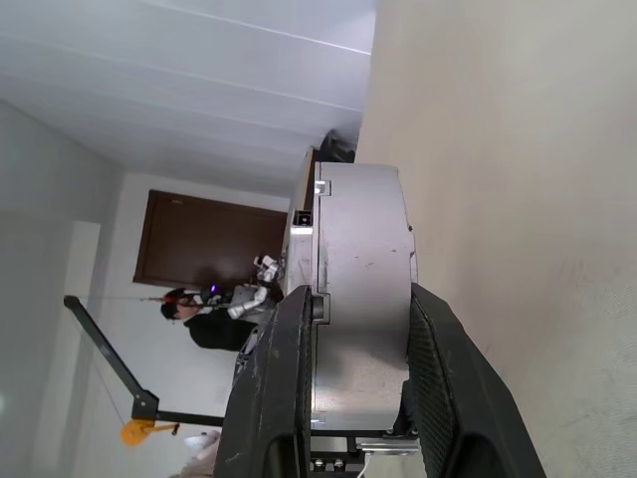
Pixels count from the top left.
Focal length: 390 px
Q1. How far is the spot at column 375, row 257 beyond the spot at column 295, row 354 as seen from the camera in cm?
A1. About 2.1 cm

Q2. How far is the spot at column 583, row 287 beyond the spot at column 407, row 242 as seen from the camera in cm?
A2. About 7.7 cm

Q3. Which lies at the greater depth: the spot at column 456, row 386 or the spot at column 350, row 272?
A3. The spot at column 350, row 272

Q4. Based on this photo, what's the distance between the spot at column 375, row 257 and the spot at column 295, row 354 in cm?
A4. About 3.2 cm

Q5. Checking: how far is the spot at column 432, row 323 from my camera right now in cm?
A5. About 7.9 cm

Q6. If you stretched a string from the spot at column 583, row 287 straight to the spot at column 407, row 242, how long would it be in cm?
A6. About 12.6 cm

Q7. If you stretched a string from the spot at column 350, row 272 straight to the spot at column 456, row 386, how long would it be in cm?
A7. About 3.4 cm

